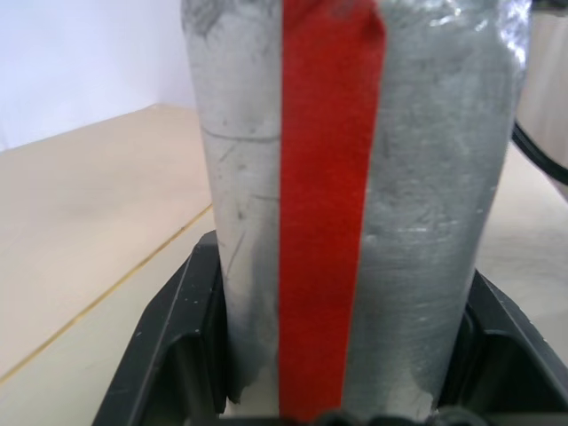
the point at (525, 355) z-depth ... 2.2 inches
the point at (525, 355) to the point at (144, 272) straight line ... 10.2 inches
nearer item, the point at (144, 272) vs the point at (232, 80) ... The point at (232, 80)
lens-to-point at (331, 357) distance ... 2.3 inches
